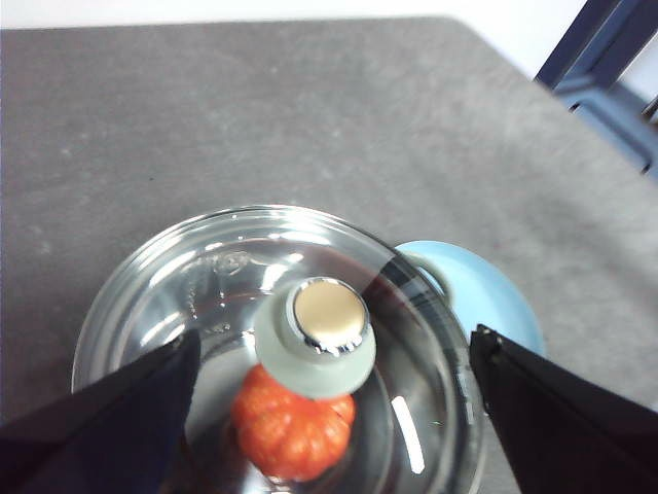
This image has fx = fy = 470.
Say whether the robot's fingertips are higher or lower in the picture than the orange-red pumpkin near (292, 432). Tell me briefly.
The robot's fingertips are higher in the picture.
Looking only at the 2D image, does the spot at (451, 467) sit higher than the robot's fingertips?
No.
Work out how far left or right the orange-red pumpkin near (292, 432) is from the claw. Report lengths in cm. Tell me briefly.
Something like 2.5 cm to the left.
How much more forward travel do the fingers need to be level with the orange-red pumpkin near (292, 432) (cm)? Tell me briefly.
10.0 cm from the fingertips.
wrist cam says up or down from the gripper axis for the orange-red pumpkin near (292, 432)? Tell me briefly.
Down, in its own frame.
